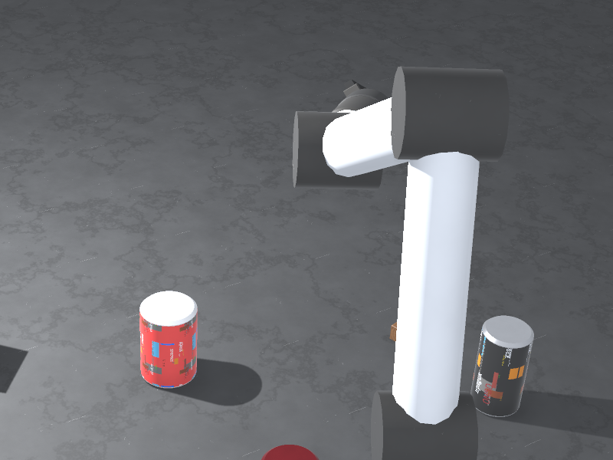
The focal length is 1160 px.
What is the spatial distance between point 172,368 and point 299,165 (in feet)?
1.17

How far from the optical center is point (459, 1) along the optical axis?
2.77 metres

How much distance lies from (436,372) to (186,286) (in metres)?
0.64

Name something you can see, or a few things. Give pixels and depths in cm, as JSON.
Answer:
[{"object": "can", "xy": [501, 366], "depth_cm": 146.8}]

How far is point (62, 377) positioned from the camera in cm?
153.1

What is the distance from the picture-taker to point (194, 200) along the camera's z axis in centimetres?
193.0

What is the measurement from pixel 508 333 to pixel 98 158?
0.87m

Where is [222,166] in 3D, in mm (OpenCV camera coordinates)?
(-147, -111, 2032)

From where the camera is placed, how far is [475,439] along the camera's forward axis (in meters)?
1.18

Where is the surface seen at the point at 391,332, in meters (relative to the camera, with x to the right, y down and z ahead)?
(0.120, 0.144, 1.637)

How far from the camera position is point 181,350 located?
149.3 cm

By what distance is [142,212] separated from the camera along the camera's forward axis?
6.194 feet

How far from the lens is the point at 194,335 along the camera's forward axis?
1.50m

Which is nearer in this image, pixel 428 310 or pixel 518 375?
pixel 428 310

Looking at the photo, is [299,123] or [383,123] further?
[299,123]

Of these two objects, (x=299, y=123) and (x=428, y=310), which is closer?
(x=428, y=310)

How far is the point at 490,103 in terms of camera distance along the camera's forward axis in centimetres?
108.1

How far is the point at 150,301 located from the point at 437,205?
1.704 feet
